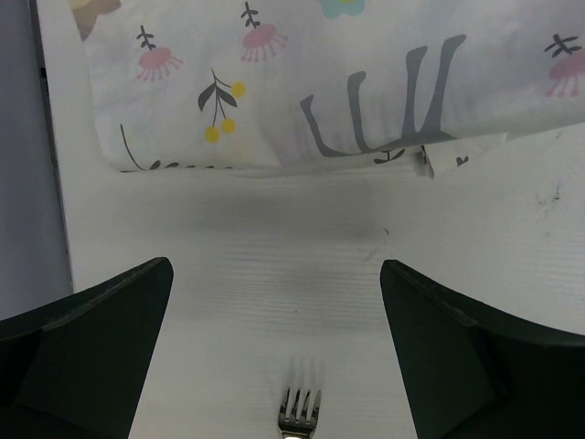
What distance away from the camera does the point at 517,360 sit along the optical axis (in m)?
0.061

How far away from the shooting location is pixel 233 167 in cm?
20.3

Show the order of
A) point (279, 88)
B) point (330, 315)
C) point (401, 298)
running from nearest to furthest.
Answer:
point (401, 298)
point (279, 88)
point (330, 315)

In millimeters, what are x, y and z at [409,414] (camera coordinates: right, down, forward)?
(79, 124, 233)

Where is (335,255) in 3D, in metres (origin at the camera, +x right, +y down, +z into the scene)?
(0.027, 0.018, 0.211)

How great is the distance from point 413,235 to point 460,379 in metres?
0.131

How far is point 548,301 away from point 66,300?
0.802ft

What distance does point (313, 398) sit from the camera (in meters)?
0.234

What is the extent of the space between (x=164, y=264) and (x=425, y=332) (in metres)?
0.102

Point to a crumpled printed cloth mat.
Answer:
[320,82]

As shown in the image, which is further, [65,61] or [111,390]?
[65,61]

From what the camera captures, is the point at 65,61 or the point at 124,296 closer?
the point at 124,296

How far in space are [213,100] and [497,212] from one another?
0.560 ft

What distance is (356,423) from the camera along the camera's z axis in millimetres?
236

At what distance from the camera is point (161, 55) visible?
0.192m

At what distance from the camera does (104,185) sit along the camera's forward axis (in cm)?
21.0

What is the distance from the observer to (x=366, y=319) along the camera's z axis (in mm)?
219

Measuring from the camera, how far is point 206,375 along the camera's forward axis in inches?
9.23
